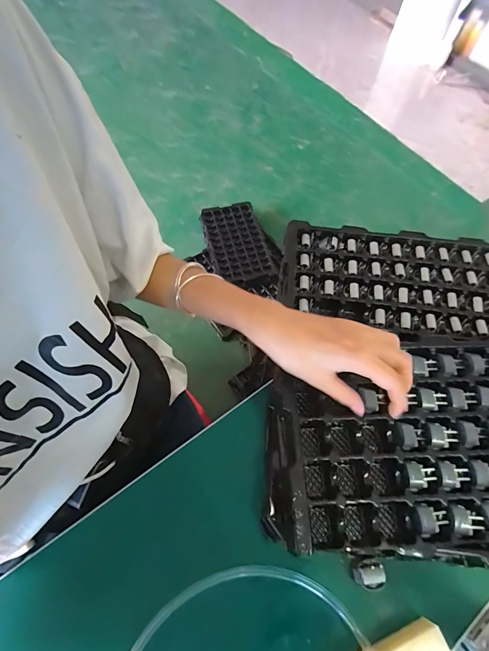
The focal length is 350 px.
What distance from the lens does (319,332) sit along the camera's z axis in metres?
0.302

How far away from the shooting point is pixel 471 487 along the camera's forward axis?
32.3cm

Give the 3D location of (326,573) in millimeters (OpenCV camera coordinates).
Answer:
(79, 240, 334)

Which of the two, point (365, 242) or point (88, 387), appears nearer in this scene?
point (88, 387)

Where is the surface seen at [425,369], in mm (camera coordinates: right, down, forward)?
(199, 48, 381)

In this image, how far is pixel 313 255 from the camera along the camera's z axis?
472 mm

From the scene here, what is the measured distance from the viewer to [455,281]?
466 mm

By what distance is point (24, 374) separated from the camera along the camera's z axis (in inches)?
10.67

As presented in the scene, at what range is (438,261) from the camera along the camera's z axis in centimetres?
47.9

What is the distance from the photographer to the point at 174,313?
1.270 meters

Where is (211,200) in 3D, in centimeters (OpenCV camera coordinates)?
(-14.8, -56.7, 156.7)

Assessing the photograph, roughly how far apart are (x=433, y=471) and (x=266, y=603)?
8.03 inches

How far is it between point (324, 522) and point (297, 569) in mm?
56

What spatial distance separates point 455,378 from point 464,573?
0.624 ft

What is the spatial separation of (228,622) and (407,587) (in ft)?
0.573

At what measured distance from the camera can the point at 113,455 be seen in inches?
15.45

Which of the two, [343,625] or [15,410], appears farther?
[343,625]

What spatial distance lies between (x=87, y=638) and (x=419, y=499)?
0.326 metres

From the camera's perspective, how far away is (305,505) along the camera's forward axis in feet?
1.004

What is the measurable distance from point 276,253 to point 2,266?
1219 mm

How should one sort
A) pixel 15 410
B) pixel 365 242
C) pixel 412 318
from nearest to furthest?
pixel 15 410 → pixel 412 318 → pixel 365 242

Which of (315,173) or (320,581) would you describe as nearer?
(320,581)

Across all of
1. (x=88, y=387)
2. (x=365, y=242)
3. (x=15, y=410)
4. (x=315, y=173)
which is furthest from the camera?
(x=315, y=173)
